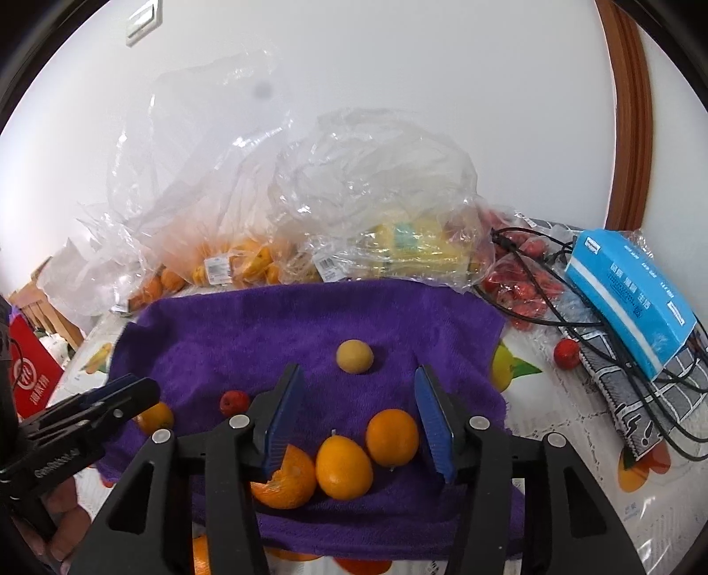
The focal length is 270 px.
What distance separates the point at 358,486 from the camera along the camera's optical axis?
0.123 meters

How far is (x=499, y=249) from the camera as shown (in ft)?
0.853

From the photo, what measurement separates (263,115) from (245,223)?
140mm

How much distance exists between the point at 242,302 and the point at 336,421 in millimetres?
155

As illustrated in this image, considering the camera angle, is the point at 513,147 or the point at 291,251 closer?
the point at 291,251

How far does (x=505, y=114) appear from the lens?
277 mm

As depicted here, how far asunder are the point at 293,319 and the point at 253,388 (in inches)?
3.13

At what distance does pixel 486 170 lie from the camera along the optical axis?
1.101 ft

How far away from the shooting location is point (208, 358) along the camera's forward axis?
236 millimetres

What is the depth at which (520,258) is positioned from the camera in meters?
0.239

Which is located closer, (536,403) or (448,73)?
(536,403)

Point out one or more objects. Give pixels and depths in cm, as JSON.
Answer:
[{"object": "purple towel", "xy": [309, 327], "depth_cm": 25.3}]

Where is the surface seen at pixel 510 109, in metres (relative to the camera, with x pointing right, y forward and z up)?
(0.214, 0.272, 0.270)

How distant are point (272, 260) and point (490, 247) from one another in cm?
24.5

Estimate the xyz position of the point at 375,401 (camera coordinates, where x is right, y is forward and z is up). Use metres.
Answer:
(0.011, 0.186, -0.073)

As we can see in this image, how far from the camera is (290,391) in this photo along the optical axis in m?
0.091

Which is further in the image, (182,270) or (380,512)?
(182,270)

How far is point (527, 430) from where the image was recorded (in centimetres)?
15.0
